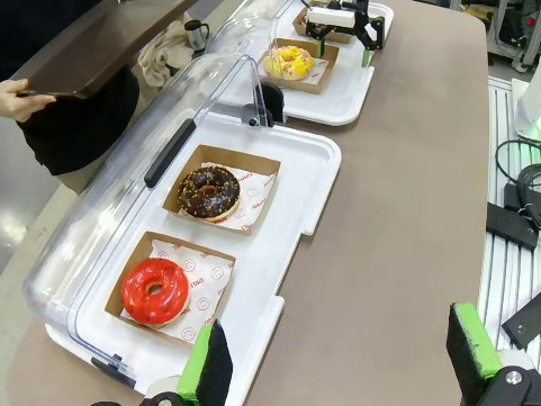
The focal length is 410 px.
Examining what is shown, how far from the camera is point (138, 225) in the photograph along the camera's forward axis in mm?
601

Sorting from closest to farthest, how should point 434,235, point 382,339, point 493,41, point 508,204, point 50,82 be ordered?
point 382,339 → point 434,235 → point 50,82 → point 508,204 → point 493,41

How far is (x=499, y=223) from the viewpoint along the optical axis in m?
0.71

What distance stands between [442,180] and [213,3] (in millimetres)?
2549

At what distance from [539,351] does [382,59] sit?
0.66 meters

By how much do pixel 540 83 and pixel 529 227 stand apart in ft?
1.22

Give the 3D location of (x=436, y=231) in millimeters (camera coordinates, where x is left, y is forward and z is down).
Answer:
(-245, 566, 42)

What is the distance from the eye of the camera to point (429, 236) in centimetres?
56.3

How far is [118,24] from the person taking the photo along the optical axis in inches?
27.58

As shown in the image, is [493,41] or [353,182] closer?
[353,182]

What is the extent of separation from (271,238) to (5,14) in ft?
2.04

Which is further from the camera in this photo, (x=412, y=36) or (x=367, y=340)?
(x=412, y=36)

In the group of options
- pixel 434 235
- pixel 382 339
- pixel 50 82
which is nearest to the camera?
pixel 382 339

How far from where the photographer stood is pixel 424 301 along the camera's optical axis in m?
0.51

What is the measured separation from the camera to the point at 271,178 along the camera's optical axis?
633 mm

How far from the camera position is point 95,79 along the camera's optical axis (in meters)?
0.57

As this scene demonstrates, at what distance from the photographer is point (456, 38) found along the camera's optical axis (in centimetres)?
85.1

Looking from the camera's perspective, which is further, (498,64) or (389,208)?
(498,64)

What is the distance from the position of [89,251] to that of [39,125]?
52.8 centimetres

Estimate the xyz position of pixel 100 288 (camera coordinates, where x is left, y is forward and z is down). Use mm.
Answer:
(242, 538, 120)

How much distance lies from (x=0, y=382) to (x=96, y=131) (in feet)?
4.08

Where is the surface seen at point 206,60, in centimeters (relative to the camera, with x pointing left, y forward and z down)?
(9.0, 53.7, -19.6)

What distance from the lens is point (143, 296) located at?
1.652 ft
